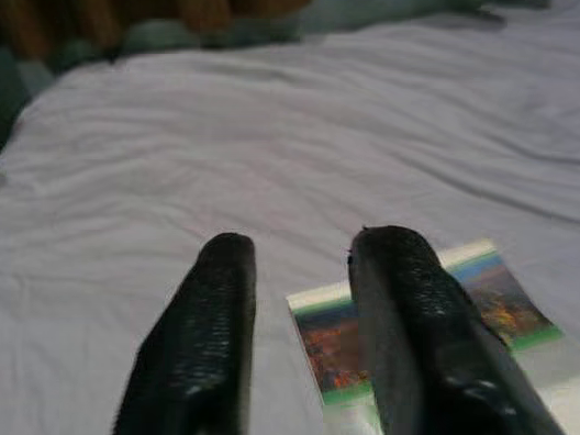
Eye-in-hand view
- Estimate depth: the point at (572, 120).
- About 58 centimeters.
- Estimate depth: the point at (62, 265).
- About 46 centimeters.
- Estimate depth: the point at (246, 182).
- About 54 centimeters.
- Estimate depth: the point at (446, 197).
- About 49 centimeters.
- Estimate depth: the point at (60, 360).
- About 37 centimeters.
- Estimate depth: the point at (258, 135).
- About 62 centimeters.
